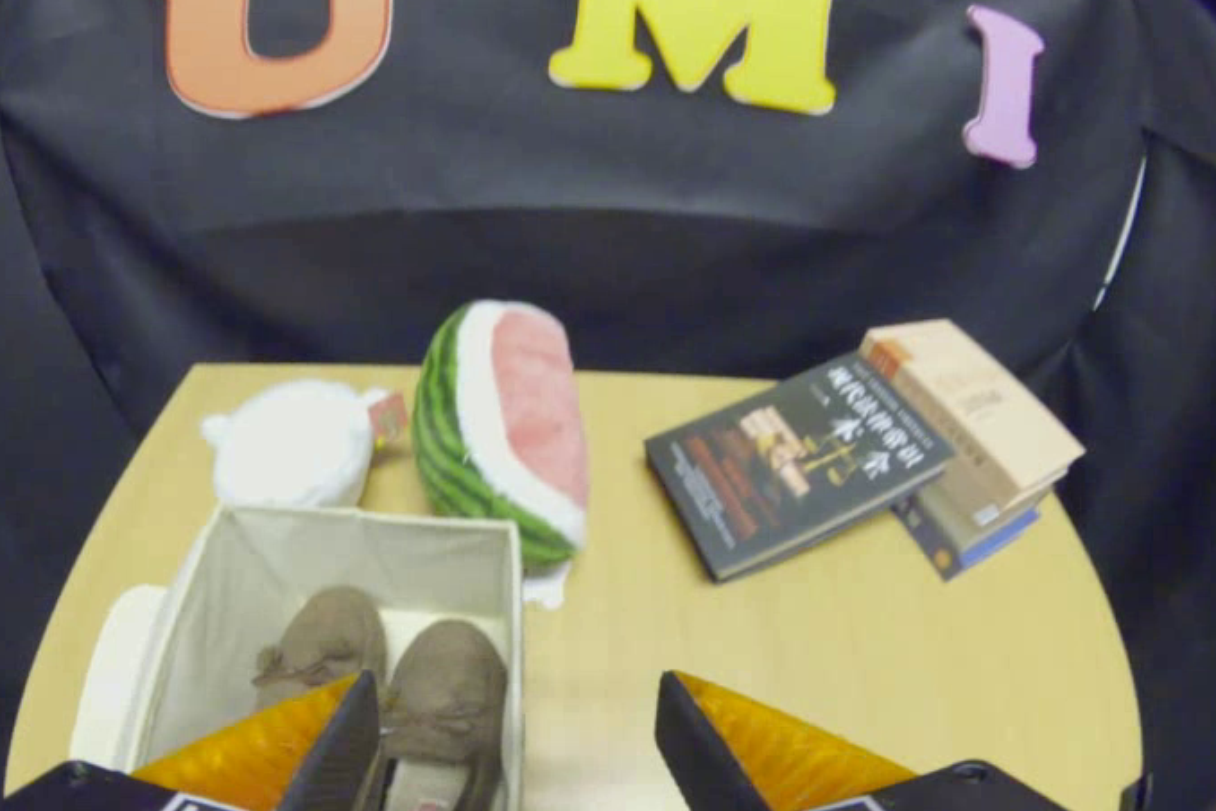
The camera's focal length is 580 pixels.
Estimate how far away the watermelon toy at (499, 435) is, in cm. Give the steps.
True size ≈ 13.7 cm
Edges: (414, 443), (582, 429)
Size in pixels = √((582 − 414)² + (443 − 429)²) = 169 px
Depth = focal length × true size ÷ size in pixels = 580 × 13.7 ÷ 169 = 47.0 cm
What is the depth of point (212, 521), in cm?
29.4
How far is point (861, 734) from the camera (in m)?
0.348
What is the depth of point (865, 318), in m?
0.760
